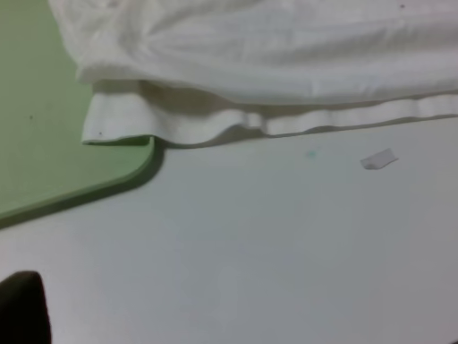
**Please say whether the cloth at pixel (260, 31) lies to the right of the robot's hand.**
Yes.

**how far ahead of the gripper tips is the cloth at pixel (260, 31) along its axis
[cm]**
Roughly 37.2 centimetres.

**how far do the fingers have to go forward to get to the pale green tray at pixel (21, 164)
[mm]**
Roughly 260 millimetres.

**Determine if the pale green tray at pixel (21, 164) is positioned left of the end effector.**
Yes.

